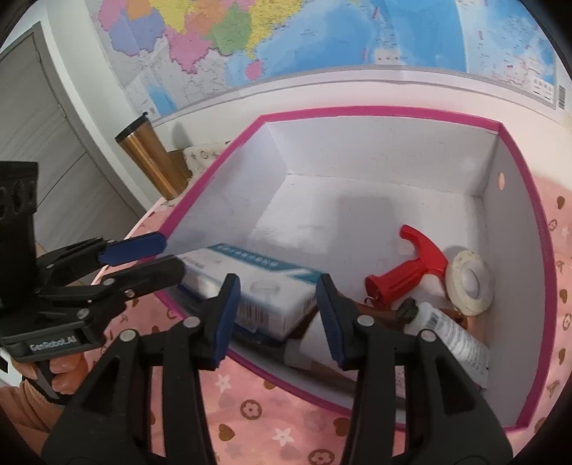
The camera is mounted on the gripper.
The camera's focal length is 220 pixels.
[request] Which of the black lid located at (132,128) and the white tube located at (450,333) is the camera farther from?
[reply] The black lid.
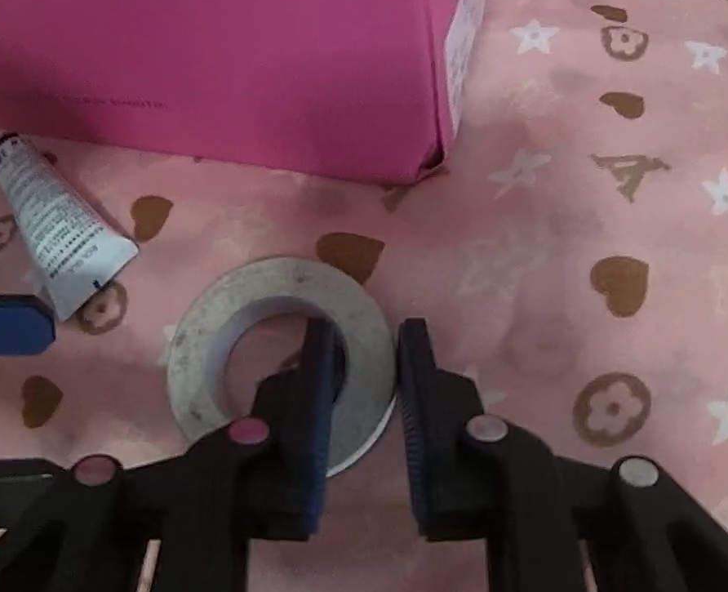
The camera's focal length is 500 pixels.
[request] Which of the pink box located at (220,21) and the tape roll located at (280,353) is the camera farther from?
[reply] The tape roll.
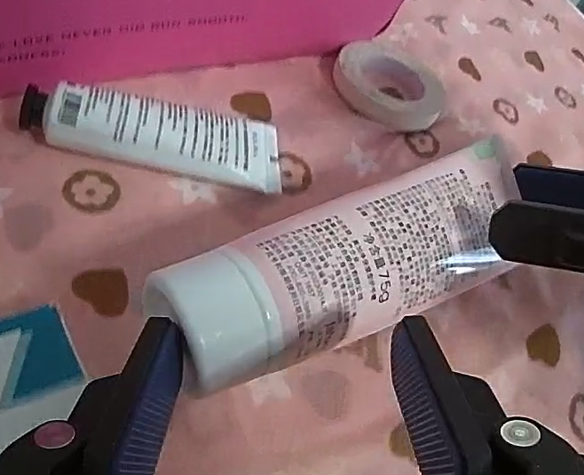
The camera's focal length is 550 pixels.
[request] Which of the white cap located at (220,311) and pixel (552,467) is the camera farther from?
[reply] The white cap located at (220,311).
